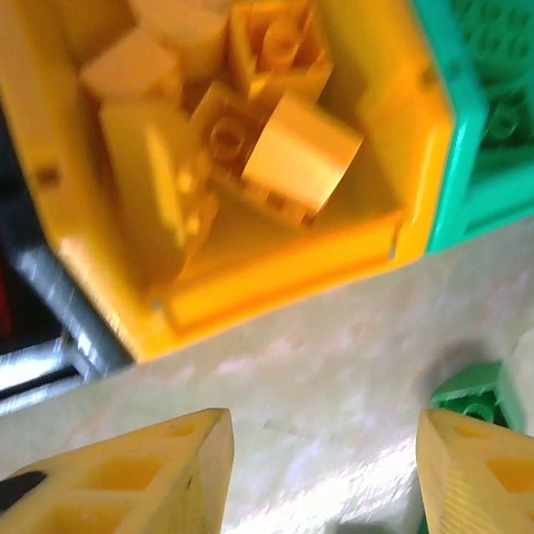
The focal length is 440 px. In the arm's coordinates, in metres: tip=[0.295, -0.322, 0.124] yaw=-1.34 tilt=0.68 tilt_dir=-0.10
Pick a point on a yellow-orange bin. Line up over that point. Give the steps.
Yellow-orange bin: pixel (286, 277)
Where the gripper would land: (265, 360)
Offset right in the image ≈ 0.001 m
Offset up in the image ≈ 0.034 m
Image right, in the arm's axes = (cos(yaw), sin(yaw)) = (cos(-1.34), sin(-1.34)) = (0.229, -0.973)
Image up, in the arm's axes = (-sin(yaw), cos(yaw)) = (0.973, 0.229)
Move = offset right × image right + offset up × image up = 0.001 × (0.229, -0.973) + 0.034 × (0.973, 0.229) = (0.033, 0.007) m
Goal = tip + move = (0.295, -0.322) + (0.033, 0.007) = (0.328, -0.315) m
Distance to move = √(0.033² + 0.007²) = 0.034 m
Lined up before moving (within 0.02 m)? 0.034 ≥ 0.02, so no
